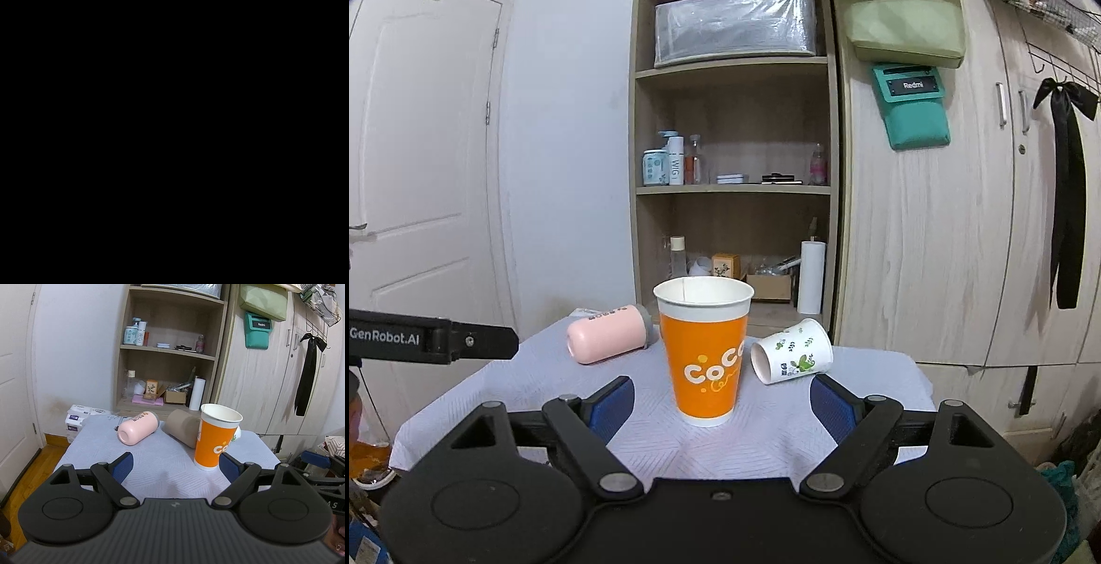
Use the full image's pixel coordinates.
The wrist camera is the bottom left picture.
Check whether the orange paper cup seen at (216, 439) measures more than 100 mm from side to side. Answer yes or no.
No
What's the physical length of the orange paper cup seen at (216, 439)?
142 mm
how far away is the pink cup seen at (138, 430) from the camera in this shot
376 mm
